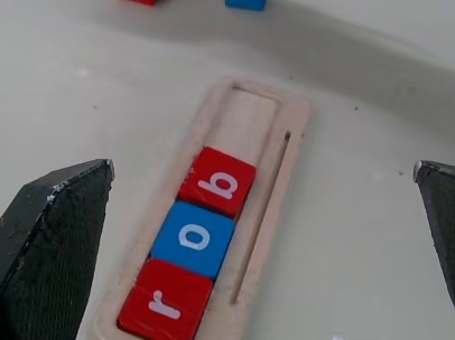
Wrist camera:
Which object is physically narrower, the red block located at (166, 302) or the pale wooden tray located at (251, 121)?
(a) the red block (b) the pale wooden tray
(a) the red block
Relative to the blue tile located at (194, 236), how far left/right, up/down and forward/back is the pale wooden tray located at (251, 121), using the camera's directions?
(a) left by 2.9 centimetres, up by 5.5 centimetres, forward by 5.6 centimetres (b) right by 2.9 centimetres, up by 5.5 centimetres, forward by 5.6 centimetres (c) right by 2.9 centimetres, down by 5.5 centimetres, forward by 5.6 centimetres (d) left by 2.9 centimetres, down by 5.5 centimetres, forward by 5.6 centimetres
(b) right by 2.9 centimetres, up by 5.5 centimetres, forward by 5.6 centimetres
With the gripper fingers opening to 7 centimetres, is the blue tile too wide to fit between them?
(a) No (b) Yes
(a) No
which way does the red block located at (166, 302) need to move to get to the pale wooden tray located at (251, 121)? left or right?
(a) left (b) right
(b) right
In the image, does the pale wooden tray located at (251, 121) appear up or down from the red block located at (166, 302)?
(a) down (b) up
(b) up
